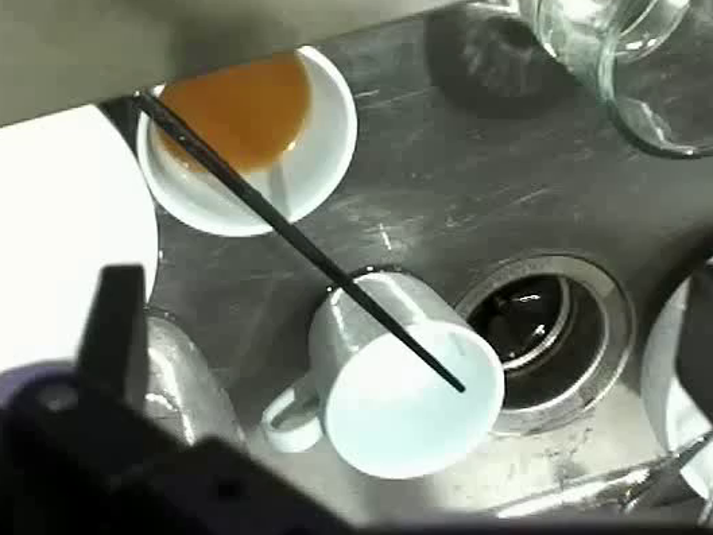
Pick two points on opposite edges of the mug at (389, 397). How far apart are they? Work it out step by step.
True size: about 9.8 cm
Edge pixels: (353, 467), (441, 298)
Size in the image = sqrt((441 - 353)^2 + (467 - 298)^2) = 191 px
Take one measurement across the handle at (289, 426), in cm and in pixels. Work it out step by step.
True size: about 3.4 cm
Edge pixels: (271, 445), (316, 399)
Size in the image = sqrt((316 - 271)^2 + (445 - 399)^2) = 64 px
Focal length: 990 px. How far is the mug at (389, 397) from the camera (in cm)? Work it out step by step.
Depth = focal length * true size / size in the image = 990 * 9.8 / 191 = 50.8 cm
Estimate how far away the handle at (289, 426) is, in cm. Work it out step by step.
Depth = focal length * true size / size in the image = 990 * 3.4 / 64 = 52.6 cm
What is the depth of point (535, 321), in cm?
60.4
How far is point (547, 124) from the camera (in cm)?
53.1
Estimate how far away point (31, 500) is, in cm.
11.1
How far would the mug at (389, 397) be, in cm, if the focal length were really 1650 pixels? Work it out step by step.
Depth = focal length * true size / size in the image = 1650 * 9.8 / 191 = 84.7 cm
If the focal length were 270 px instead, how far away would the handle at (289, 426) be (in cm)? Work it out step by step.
Depth = focal length * true size / size in the image = 270 * 3.4 / 64 = 14.3 cm
